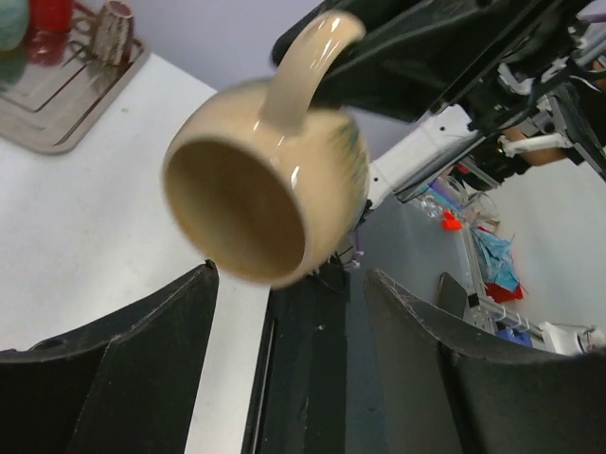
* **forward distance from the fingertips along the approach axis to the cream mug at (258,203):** 57 millimetres
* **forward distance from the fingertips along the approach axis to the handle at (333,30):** 67 millimetres
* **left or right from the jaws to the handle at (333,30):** Right
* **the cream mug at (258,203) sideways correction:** 19 millimetres left
